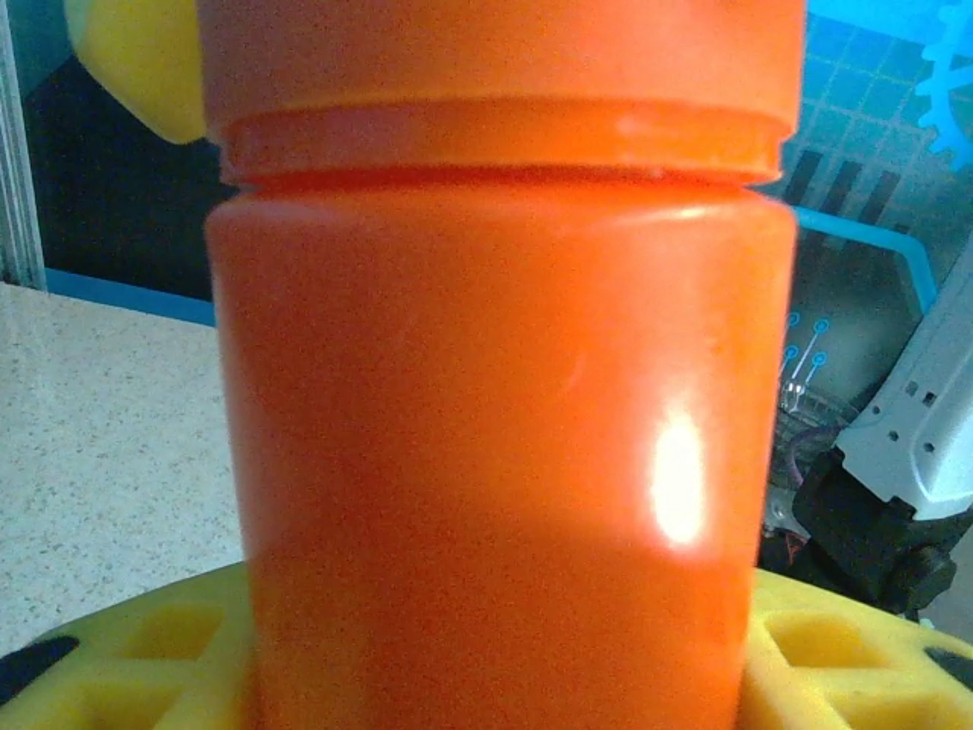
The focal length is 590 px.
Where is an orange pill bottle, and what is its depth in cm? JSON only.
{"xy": [503, 457], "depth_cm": 4.7}
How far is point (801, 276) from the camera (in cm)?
63.3
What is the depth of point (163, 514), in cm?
39.5
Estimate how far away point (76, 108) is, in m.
0.57
